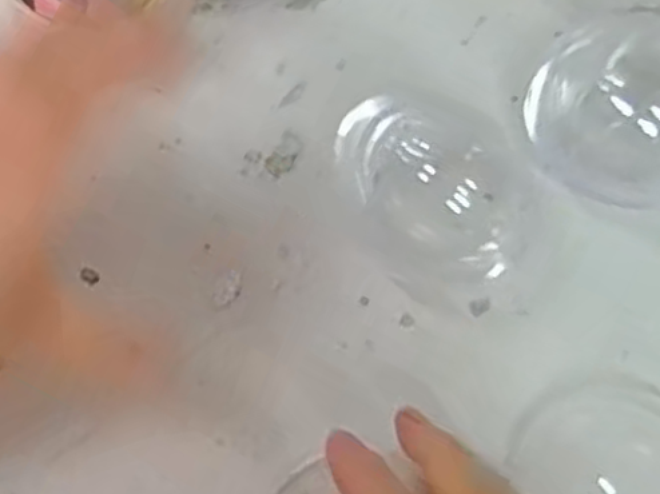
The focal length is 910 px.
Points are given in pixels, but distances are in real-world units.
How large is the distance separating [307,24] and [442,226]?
11.5cm

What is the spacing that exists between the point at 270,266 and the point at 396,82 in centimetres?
10.7

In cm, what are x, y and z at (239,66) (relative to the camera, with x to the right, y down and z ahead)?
(-4.1, -8.4, 41.2)

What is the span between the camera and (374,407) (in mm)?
366

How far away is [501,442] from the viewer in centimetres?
36.7

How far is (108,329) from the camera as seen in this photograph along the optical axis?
36.3cm

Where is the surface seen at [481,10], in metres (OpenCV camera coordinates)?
(0.071, -0.113, 0.437)

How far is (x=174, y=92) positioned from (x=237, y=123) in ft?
0.107

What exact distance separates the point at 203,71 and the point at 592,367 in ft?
0.671

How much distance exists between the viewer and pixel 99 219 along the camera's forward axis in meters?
0.379

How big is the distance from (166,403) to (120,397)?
1.8 cm

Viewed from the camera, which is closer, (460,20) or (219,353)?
(219,353)

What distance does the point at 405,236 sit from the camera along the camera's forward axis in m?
0.388

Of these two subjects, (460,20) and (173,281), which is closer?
(173,281)

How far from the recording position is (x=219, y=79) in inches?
16.12

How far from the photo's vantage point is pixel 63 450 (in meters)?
0.345

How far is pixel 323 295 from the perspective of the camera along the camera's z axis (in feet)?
1.242

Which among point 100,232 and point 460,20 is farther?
point 460,20

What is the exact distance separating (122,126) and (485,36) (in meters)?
0.175

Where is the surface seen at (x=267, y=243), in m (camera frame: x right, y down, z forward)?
(-0.027, -0.002, 0.385)

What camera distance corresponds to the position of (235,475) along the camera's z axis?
1.147ft
